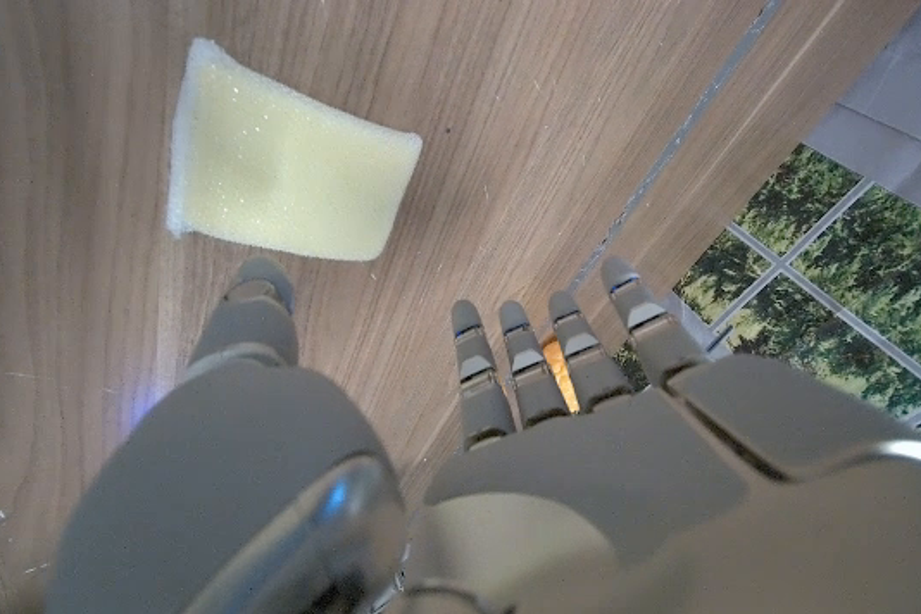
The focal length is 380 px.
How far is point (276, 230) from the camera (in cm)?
20.6
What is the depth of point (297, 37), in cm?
16.2
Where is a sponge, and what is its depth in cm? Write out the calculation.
Location: (290, 178)
Edges: (250, 245), (306, 97)
Size in the image = √((306 − 250)² + (245 − 97)²) = 158 px
True size ≈ 7.7 cm
Distance = focal length × true size / size in the image = 380 × 7.7 / 158 = 18.5 cm
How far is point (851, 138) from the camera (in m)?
0.451
